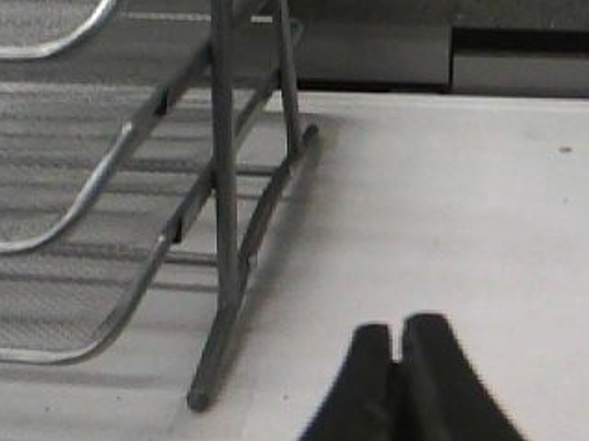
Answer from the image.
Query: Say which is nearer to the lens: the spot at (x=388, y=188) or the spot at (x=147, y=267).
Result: the spot at (x=147, y=267)
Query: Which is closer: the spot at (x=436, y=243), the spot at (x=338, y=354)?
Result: the spot at (x=338, y=354)
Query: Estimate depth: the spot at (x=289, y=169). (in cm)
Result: 56.5 cm
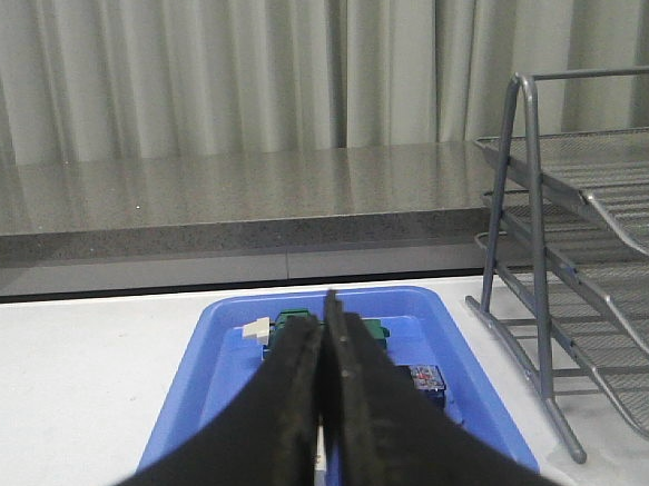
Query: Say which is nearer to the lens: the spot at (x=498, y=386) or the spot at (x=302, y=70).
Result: the spot at (x=498, y=386)
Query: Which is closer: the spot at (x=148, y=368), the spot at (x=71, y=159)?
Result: the spot at (x=148, y=368)
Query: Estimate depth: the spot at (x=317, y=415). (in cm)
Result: 10.1 cm
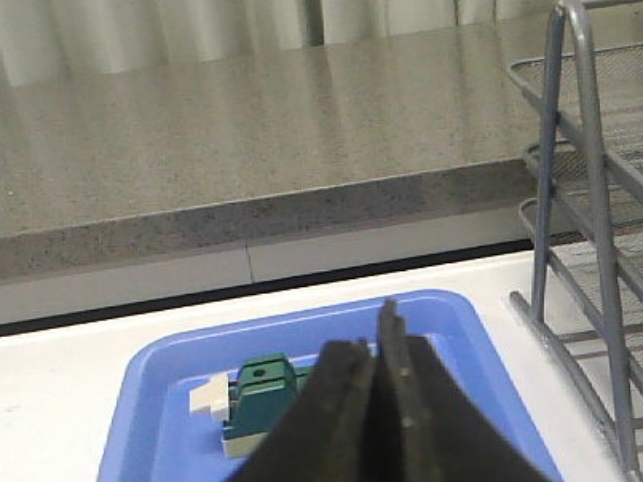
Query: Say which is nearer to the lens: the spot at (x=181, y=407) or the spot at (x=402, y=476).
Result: the spot at (x=402, y=476)
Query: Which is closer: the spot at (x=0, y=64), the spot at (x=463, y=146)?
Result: the spot at (x=463, y=146)
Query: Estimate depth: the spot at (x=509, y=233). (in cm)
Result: 73.3 cm
